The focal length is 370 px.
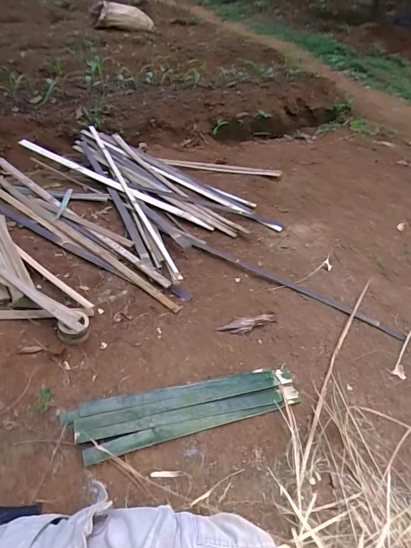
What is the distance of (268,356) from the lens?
0.989 metres

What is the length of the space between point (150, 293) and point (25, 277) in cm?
36.4

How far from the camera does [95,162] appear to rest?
166.9 centimetres

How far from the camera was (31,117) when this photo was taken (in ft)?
7.085

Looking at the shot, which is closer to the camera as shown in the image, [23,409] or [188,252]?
[23,409]

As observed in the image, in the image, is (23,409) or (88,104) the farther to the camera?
(88,104)

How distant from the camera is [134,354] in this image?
0.953 m

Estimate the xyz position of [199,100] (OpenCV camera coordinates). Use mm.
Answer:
(-39, -1166, 2506)

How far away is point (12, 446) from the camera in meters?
0.733

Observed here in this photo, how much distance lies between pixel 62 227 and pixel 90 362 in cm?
55.0

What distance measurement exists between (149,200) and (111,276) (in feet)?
1.444

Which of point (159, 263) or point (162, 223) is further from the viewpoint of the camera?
point (162, 223)

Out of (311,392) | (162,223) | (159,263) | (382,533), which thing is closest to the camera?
(382,533)

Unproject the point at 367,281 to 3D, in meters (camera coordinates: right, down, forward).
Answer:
(0.566, 0.025, 1.299)

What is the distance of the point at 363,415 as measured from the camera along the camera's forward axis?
0.888 metres

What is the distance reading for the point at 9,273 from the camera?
1.035 m

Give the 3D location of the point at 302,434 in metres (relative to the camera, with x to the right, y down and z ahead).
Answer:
(0.216, 0.357, 0.826)

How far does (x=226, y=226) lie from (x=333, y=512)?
0.971 meters

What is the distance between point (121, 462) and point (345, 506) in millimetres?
441

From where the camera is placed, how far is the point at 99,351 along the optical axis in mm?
963

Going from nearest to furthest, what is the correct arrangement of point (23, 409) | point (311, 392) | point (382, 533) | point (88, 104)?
point (382, 533)
point (23, 409)
point (311, 392)
point (88, 104)

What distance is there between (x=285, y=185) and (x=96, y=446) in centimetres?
140.0

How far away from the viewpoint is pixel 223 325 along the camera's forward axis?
1056 millimetres
